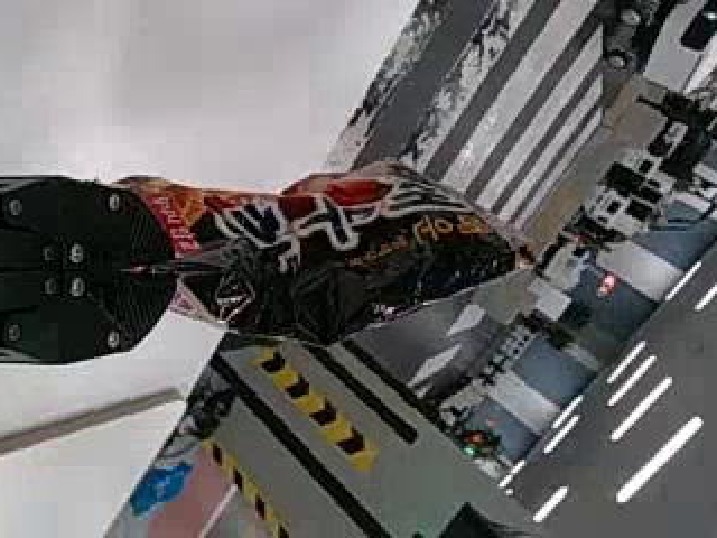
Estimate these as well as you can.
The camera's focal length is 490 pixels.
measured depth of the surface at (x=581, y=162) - 20.4 feet
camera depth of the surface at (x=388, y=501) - 7.1 feet
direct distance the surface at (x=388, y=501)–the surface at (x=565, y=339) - 37.7 feet
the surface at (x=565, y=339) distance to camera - 41.0 feet
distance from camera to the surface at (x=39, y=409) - 1.5 feet
